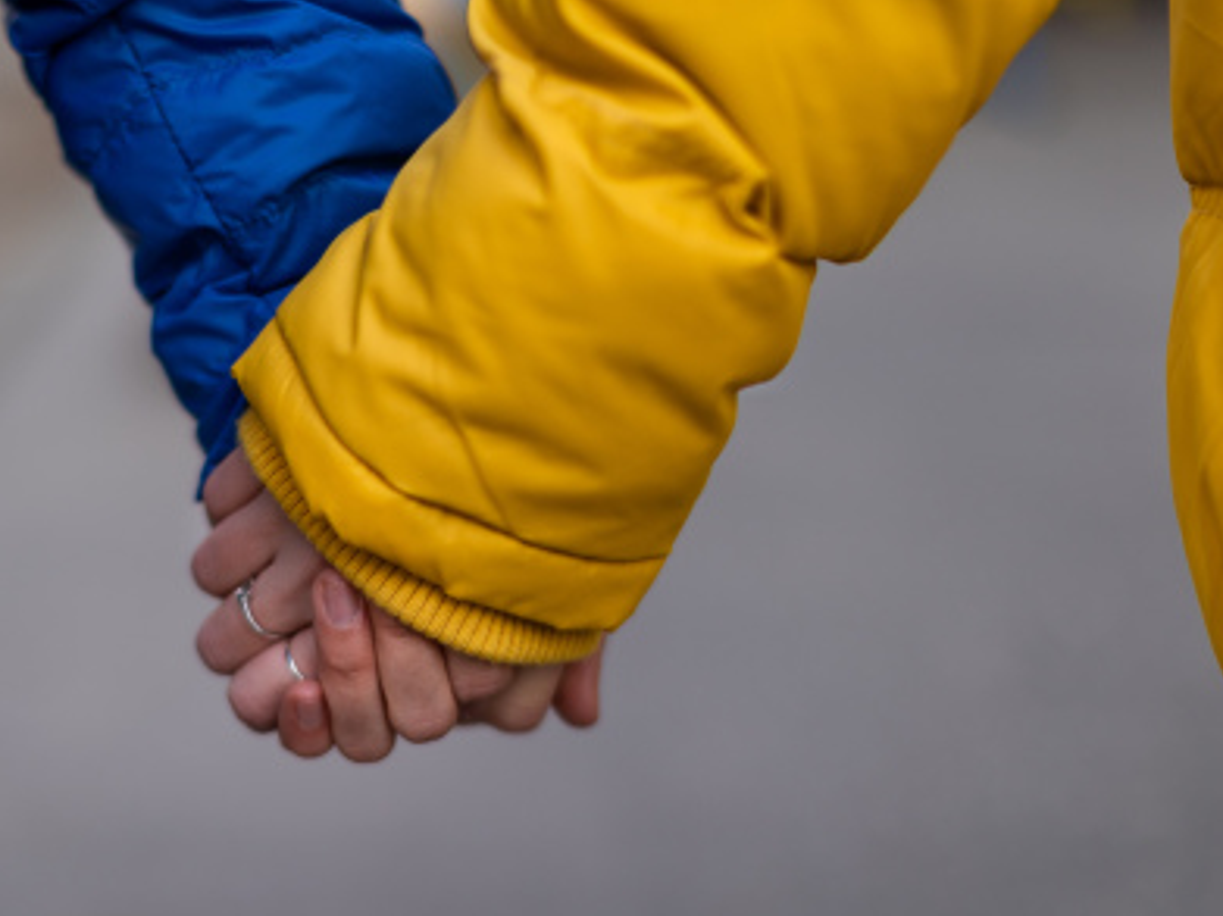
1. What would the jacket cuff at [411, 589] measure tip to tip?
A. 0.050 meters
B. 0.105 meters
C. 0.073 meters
B
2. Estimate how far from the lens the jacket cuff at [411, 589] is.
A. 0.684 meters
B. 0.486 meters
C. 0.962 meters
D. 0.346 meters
C
